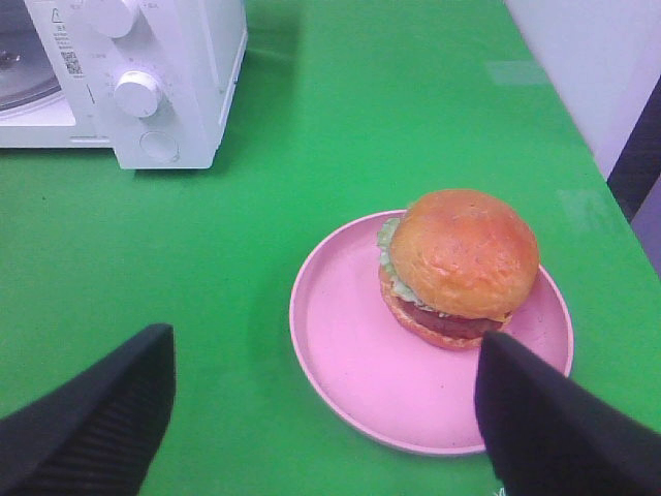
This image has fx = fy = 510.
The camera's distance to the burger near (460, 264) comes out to 33.1 centimeters.
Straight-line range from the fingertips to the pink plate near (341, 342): 28.2 centimeters.
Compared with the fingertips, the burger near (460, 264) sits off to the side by 8.7 centimeters right.
